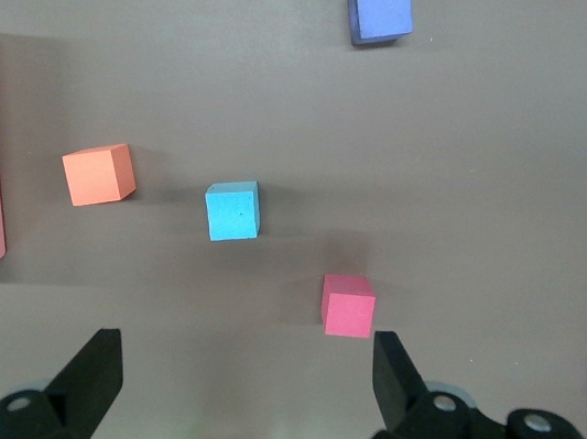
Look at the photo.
> How much should the hand move in the plane at right angles to the fingers to point right at the blue block near 232,201? I need it in m. Use signs: + is left and up.
0.043, 0.005
> If we only count the gripper's forward direction, how far is the blue block near 232,201 from the fingertips? I need it in m.
0.350
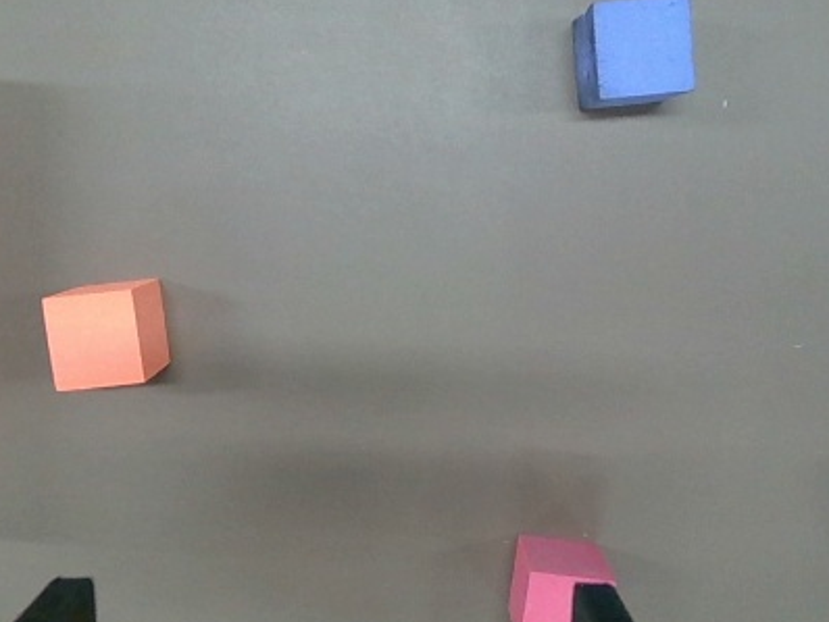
> How much should the hand move in the plane at right angles to the fingers to point right at the blue block near 634,42? I need it in m. Positive means left and up.
-0.159, 0.187
> If we only count the gripper's forward direction, how far is the blue block near 634,42 from the fingertips? I need it in m.
0.342
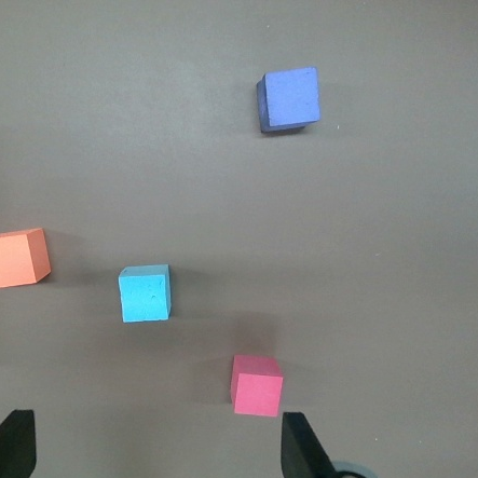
> How much should the hand move in the plane at right angles to the fingers to point right at the blue block near 144,285? I need it in m. Use signs: + is left and up.
0.043, 0.004
> If we only count the gripper's forward direction, how far is the blue block near 144,285 from the fingertips? I need it in m.
0.355
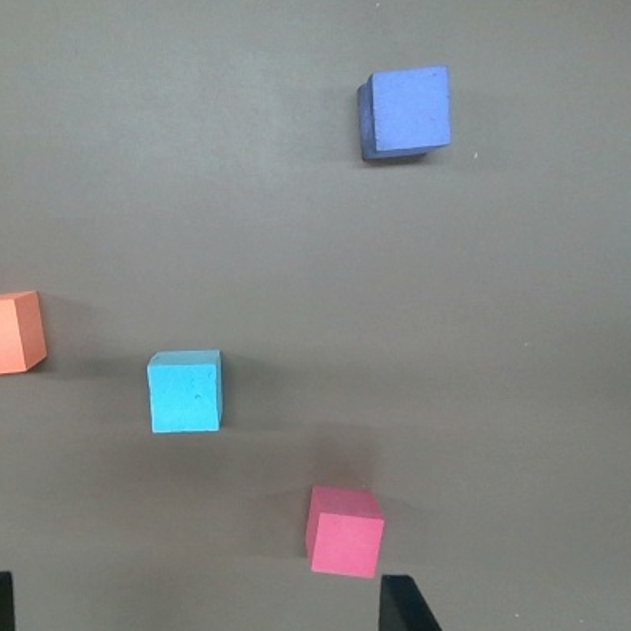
> How much should the hand move in the plane at right angles to the fingers to point right at the blue block near 186,378? I need it in m. Count left and up as positive.
0.034, 0.011
> If we only count the gripper's forward direction, how far is the blue block near 186,378 from the fingertips? I need it in m.
0.358
